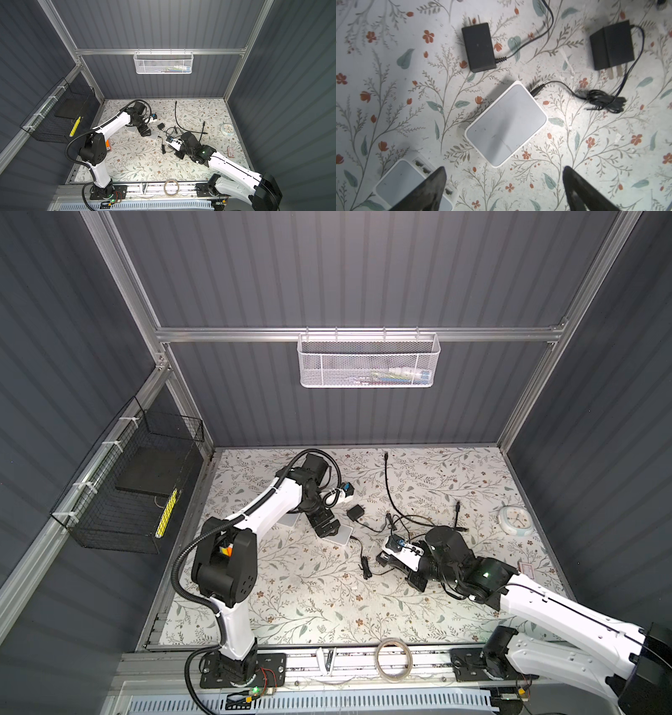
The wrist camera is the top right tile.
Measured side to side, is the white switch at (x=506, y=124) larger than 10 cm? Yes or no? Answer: no
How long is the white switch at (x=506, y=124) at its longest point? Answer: 10.3 cm or so.
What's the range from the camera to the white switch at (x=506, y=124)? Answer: The white switch at (x=506, y=124) sits about 16.1 cm away.
